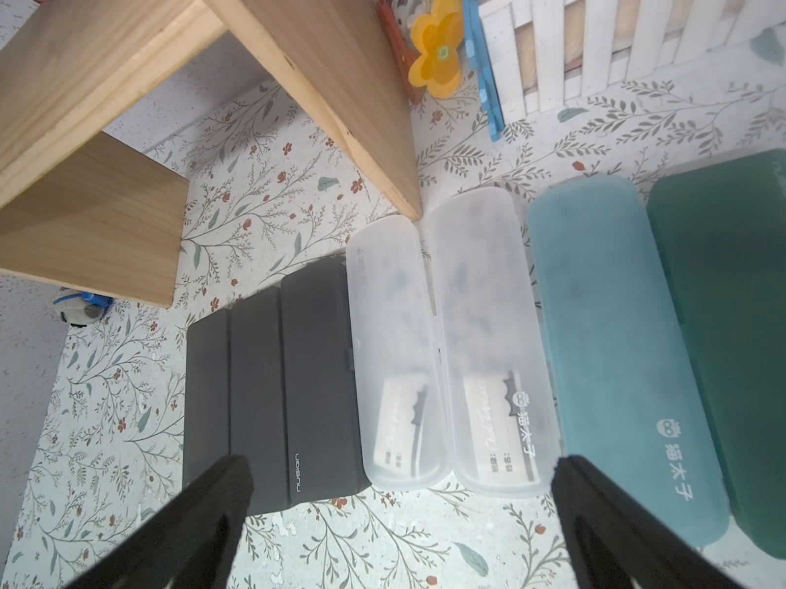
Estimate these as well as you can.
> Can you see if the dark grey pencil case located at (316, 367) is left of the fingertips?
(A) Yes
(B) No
A
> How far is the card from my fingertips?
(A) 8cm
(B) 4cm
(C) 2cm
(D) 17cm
D
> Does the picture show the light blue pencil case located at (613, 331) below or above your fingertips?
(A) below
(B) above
B
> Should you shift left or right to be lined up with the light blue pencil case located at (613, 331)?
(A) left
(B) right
B
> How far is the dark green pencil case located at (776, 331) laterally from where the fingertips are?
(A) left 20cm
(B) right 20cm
B
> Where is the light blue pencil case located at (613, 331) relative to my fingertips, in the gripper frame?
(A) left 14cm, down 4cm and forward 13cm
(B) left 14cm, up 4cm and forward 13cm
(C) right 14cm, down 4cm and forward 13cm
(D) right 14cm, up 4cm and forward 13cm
C
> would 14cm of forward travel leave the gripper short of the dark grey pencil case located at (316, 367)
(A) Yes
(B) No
A
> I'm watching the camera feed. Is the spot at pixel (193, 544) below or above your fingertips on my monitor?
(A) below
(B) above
A
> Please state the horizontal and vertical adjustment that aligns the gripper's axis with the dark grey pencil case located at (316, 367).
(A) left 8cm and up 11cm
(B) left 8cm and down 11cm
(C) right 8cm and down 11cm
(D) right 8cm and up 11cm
B
